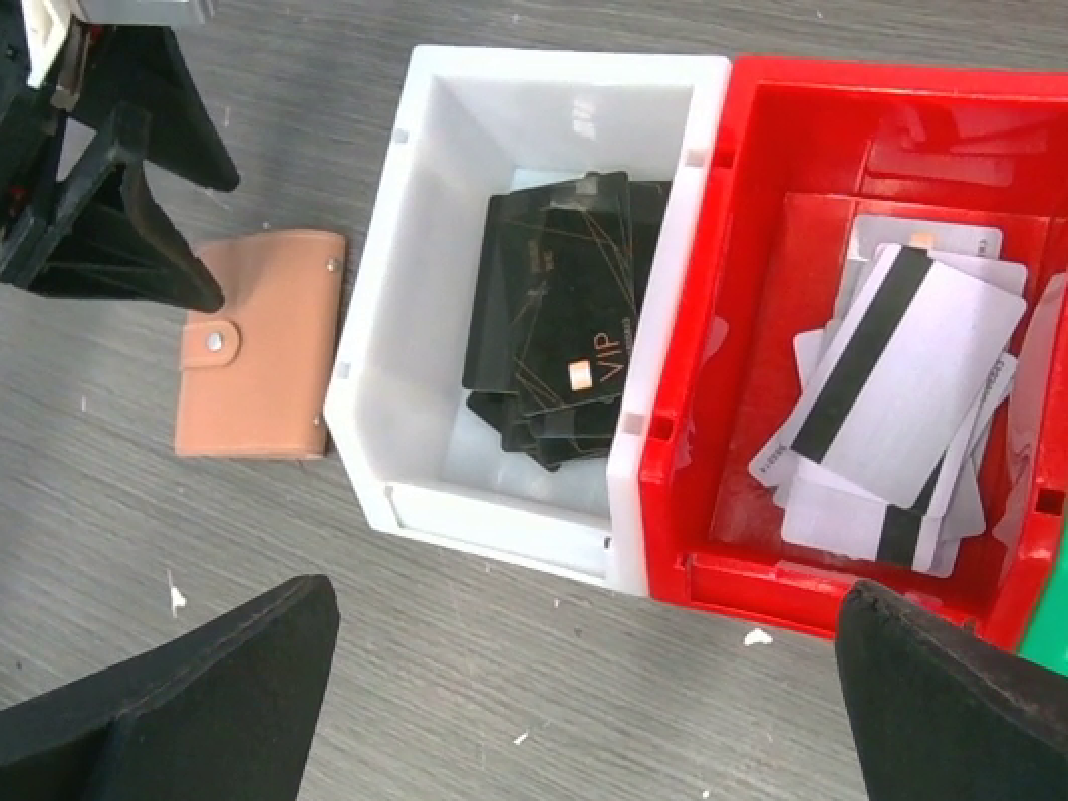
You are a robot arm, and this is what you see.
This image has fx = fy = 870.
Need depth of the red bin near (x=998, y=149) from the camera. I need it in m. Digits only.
0.277
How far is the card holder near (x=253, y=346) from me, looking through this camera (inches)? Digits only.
15.6
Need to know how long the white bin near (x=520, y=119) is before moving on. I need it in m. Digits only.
0.182
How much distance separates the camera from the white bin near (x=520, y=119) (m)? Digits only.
0.332
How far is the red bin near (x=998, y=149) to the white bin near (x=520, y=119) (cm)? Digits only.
17.1
